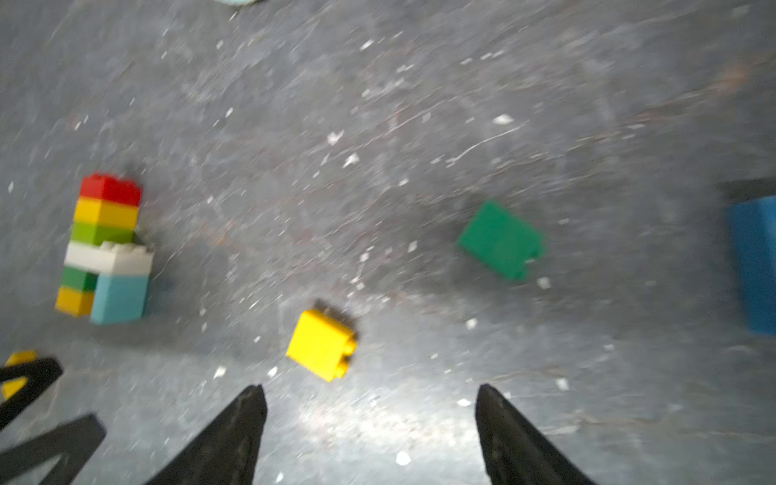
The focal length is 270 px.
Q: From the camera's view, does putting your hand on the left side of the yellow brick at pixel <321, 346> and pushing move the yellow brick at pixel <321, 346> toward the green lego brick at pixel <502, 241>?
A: yes
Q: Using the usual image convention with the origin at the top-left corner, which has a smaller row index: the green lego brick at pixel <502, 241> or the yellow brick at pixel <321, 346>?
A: the green lego brick
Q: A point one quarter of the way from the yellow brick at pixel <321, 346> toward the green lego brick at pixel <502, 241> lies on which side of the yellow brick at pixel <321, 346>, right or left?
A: right
